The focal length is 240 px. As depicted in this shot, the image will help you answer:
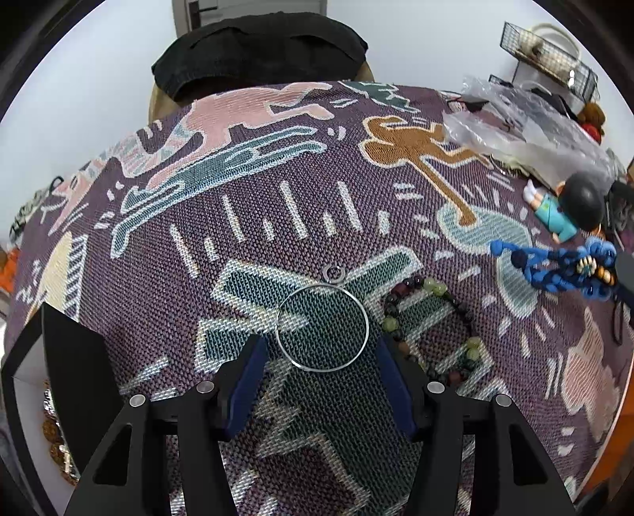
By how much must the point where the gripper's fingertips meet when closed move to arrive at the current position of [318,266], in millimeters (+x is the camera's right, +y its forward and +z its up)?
(0, 18, 40)

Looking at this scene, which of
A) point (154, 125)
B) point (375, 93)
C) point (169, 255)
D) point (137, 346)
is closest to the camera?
point (137, 346)

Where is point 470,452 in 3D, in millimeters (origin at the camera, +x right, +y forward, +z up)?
(85, 89, -98)

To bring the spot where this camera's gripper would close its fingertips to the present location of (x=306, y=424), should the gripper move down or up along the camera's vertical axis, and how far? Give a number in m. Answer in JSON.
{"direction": "down", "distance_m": 0.038}

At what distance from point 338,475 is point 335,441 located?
0.062 ft

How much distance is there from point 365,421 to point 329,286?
7.8 centimetres

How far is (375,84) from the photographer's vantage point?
30.6 cm

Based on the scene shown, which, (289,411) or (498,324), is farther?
(498,324)

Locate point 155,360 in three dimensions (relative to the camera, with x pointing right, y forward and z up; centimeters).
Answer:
(-9.8, 11.6, -5.0)

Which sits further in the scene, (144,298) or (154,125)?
(154,125)

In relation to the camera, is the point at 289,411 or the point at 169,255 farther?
the point at 169,255

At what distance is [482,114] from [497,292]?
25.6 centimetres

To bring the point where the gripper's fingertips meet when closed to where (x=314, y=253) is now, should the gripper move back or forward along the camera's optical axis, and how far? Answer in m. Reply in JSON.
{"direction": "forward", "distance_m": 0.023}

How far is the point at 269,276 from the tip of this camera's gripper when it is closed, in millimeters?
48

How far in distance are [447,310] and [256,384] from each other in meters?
0.12

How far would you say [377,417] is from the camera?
106mm

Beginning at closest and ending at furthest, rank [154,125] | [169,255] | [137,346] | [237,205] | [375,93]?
[137,346], [169,255], [237,205], [154,125], [375,93]

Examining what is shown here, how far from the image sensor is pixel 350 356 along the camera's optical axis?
0.399ft

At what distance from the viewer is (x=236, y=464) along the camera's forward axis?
91 mm

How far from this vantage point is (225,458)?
9.2cm

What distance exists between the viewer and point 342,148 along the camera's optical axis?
21.2cm

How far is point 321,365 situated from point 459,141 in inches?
10.47

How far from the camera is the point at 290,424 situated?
104mm

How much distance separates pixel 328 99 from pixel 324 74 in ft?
0.57

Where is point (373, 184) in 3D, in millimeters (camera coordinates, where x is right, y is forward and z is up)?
(44, 188, 75)

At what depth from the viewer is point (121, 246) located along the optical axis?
15.6 centimetres

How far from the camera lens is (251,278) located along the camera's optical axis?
143 mm
